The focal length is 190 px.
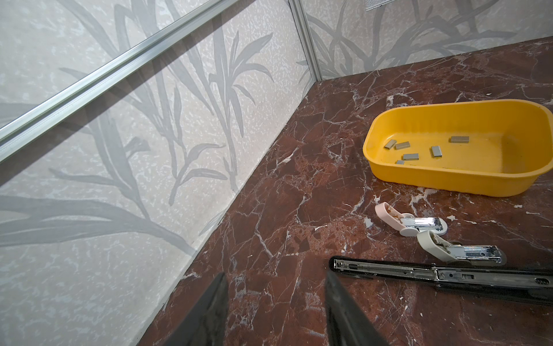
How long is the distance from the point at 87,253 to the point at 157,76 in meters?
0.370

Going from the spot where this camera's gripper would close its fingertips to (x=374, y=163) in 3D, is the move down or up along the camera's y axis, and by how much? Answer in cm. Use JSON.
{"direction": "up", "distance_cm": 6.6}

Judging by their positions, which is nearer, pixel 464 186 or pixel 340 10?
pixel 464 186

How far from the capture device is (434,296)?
0.265 m

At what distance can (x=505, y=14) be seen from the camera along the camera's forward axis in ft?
1.632

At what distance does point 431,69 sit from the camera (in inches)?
22.37

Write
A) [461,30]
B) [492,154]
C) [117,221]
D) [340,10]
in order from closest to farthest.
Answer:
[492,154] < [117,221] < [461,30] < [340,10]

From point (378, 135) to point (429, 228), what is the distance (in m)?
0.216

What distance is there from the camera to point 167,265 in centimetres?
49.7

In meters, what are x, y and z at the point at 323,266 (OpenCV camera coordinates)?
(0.086, 0.161, 0.354)

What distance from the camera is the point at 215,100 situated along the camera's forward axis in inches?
21.57

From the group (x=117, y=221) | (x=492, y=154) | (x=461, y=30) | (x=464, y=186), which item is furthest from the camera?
(x=461, y=30)

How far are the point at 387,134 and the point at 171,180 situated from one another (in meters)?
0.537

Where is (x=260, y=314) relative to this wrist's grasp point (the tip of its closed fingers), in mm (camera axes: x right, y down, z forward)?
(-26, 189, 256)

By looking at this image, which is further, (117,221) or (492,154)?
(117,221)

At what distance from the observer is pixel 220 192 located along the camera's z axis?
59.0 cm

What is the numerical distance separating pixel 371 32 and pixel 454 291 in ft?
2.409

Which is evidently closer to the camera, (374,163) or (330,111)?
(374,163)

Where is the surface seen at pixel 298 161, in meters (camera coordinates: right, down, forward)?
(0.067, -0.028, 0.568)

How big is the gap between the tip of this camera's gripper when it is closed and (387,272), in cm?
27.5

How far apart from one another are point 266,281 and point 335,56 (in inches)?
31.57

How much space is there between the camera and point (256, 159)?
67.7 cm

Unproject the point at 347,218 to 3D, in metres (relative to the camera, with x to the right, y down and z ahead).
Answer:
(0.145, 0.087, 0.392)

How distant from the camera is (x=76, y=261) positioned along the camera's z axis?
36.9cm

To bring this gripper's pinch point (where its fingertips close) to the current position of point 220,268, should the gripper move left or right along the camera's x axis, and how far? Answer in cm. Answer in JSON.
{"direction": "left", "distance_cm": 12.7}

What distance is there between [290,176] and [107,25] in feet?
1.588

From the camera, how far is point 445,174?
30.5 cm
